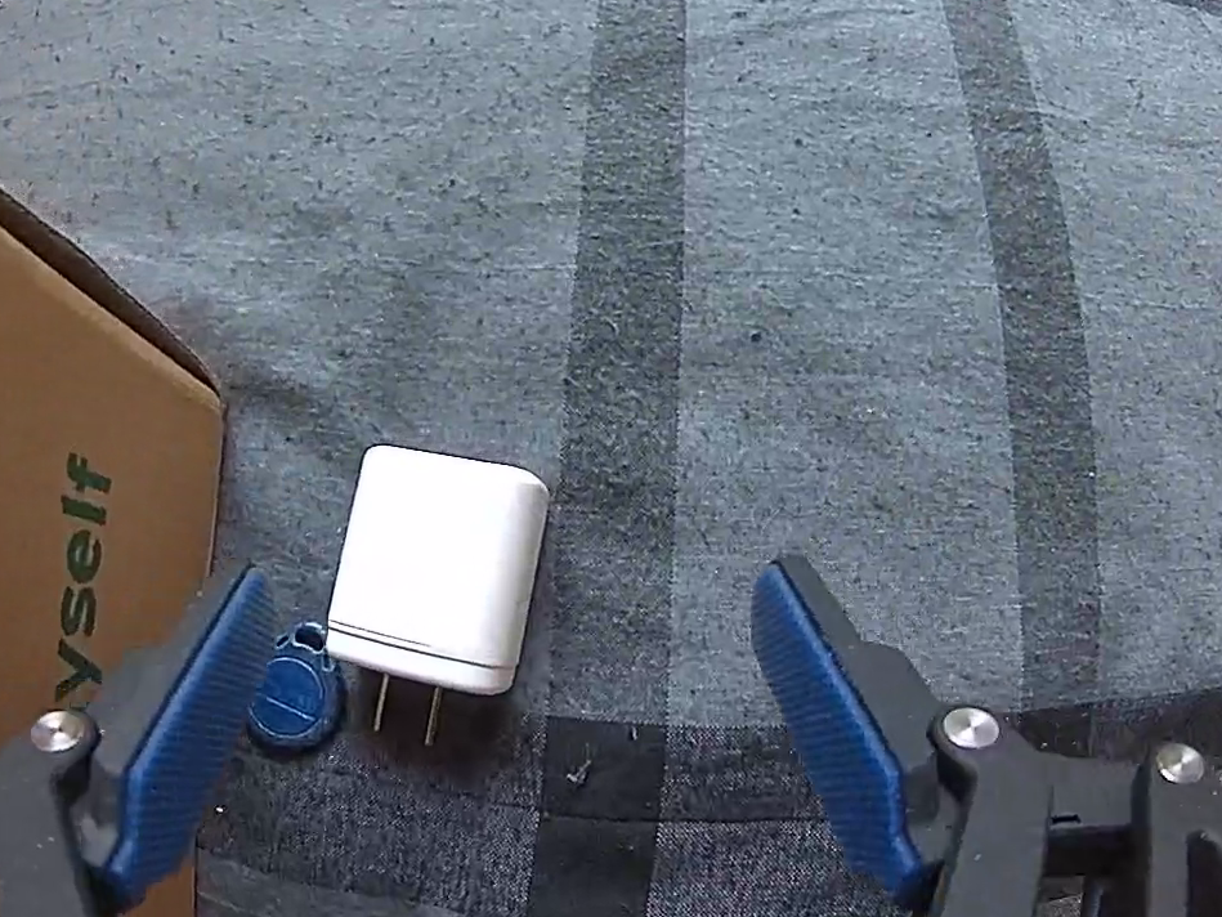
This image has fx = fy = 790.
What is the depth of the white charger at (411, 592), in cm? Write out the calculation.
Physical size ≈ 4.3 cm
Edge pixels: (336, 579), (526, 614)
Size in the image = √((526 - 336)² + (614 - 579)²) = 193 px
Depth = focal length × physical size / size in the image = 790 × 4.3 / 193 = 17.6 cm
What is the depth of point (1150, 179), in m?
0.189
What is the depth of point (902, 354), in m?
0.185
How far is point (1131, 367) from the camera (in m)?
0.174
